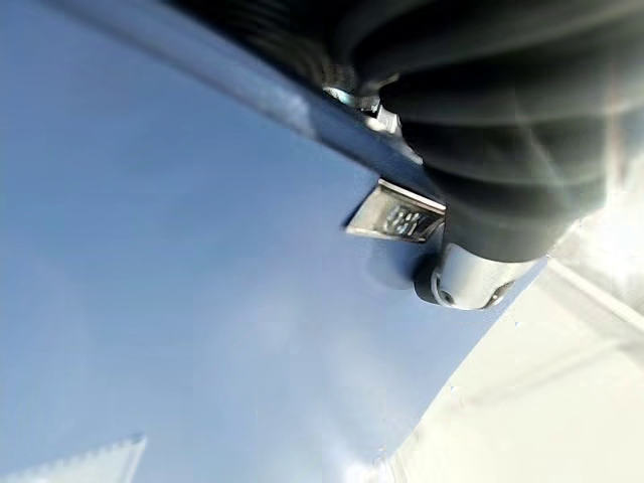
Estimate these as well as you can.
Could you estimate how far the spot at pixel (518,184) is from the camera?
It's about 0.063 meters away.
The spot at pixel (363,220) — depth?
0.084 meters from the camera.
Looking at this photo, what's the depth of the spot at pixel (274,281)?
Roughly 0.080 meters.
